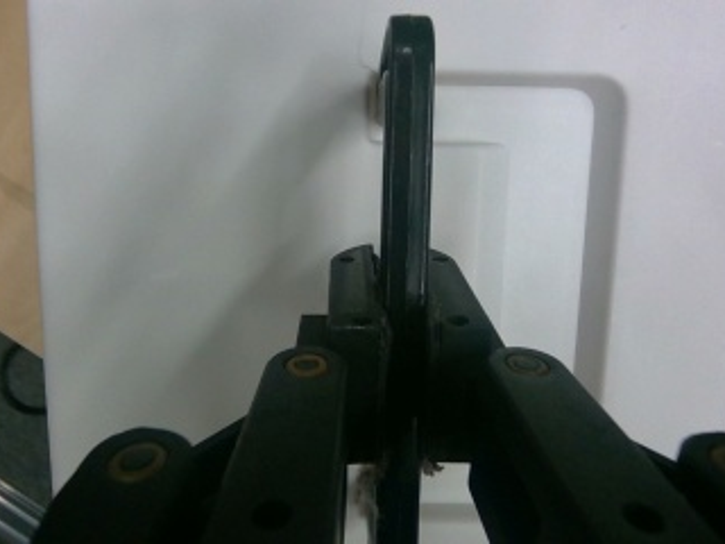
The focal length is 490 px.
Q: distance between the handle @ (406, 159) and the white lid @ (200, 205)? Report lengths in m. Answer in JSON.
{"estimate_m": 0.102}

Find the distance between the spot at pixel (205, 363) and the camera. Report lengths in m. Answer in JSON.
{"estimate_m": 0.171}

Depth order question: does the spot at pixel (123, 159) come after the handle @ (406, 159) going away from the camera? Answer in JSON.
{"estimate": true}

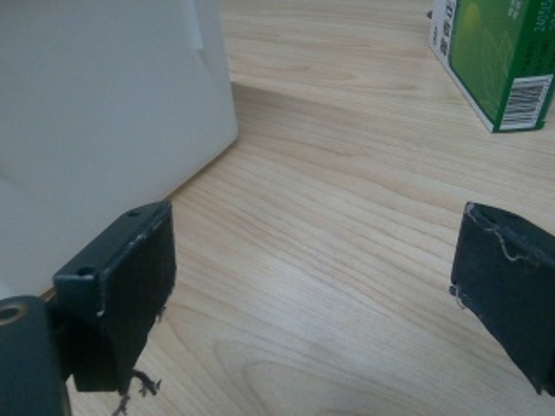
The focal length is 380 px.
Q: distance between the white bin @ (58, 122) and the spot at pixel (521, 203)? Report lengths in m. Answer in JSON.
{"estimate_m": 0.201}

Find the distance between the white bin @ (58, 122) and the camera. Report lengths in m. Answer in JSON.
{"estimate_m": 0.138}

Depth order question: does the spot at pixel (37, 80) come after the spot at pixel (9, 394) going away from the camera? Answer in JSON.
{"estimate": true}

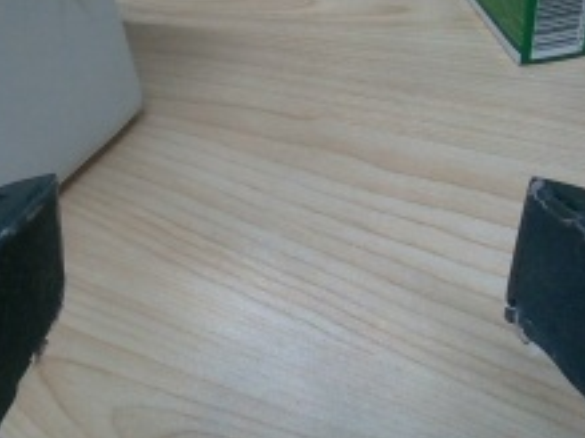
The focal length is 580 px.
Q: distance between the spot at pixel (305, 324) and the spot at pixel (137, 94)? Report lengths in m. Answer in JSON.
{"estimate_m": 0.128}

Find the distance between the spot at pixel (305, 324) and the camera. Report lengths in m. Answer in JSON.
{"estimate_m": 0.158}

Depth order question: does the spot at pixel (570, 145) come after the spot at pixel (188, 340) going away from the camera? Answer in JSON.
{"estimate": true}

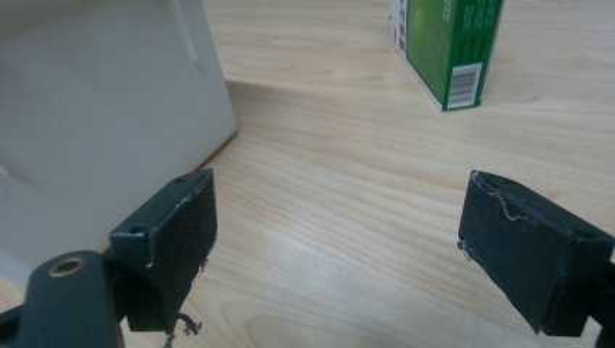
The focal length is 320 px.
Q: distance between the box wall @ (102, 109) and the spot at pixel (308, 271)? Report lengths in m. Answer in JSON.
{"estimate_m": 0.122}

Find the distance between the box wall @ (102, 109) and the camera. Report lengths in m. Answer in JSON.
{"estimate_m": 0.146}

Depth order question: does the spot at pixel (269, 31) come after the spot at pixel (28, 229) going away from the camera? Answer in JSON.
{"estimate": true}

